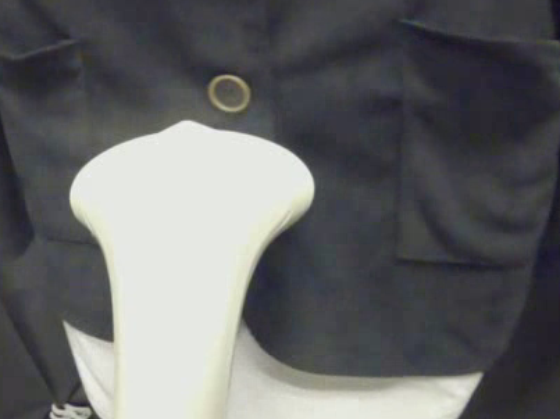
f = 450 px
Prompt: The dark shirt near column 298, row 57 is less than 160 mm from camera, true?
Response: No.

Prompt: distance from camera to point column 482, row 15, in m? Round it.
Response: About 0.19 m from the camera.

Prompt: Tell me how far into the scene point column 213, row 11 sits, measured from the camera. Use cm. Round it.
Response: That's 21 cm.

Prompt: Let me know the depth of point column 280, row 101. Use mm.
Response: That's 226 mm.

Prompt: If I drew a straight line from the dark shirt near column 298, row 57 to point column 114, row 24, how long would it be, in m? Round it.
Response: That's roughly 0.10 m.

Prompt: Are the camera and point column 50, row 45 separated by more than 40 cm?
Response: No.

